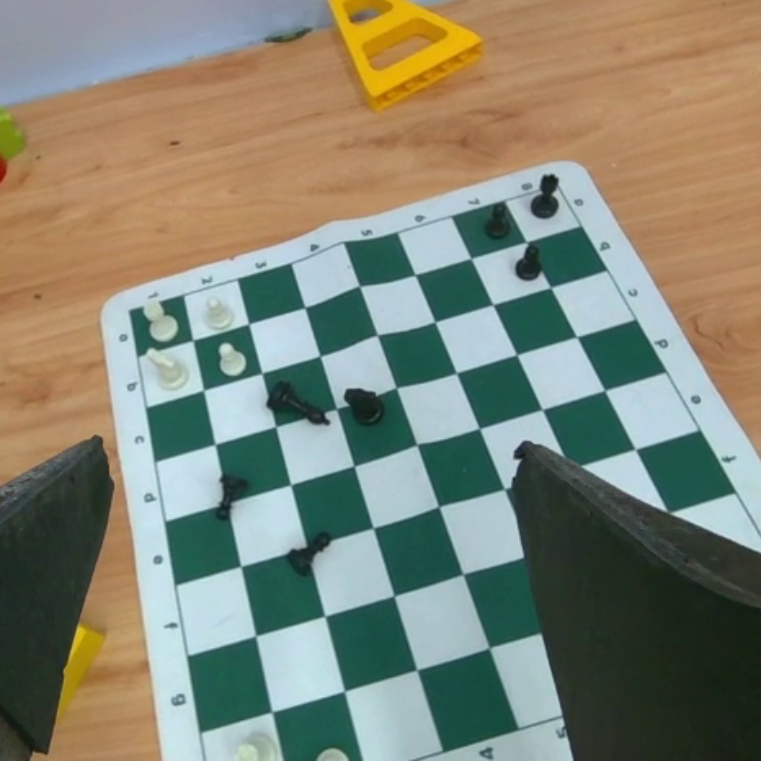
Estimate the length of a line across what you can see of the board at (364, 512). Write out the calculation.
Real size: about 33.4 cm
Endpoints: (137, 574), (730, 413)
Apparent size = sqrt((730 - 137)^2 + (574 - 413)^2) = 614 px
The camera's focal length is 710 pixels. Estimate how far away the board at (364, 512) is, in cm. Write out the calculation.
Distance from the camera = focal length * real size / apparent size = 710 * 33.4 / 614 = 38.6 cm
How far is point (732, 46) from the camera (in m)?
0.504
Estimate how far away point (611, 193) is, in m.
0.459
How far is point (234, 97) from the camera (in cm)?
54.8
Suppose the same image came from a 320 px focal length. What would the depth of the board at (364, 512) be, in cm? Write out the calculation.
Distance from the camera = focal length * real size / apparent size = 320 * 33.4 / 614 = 17.4 cm
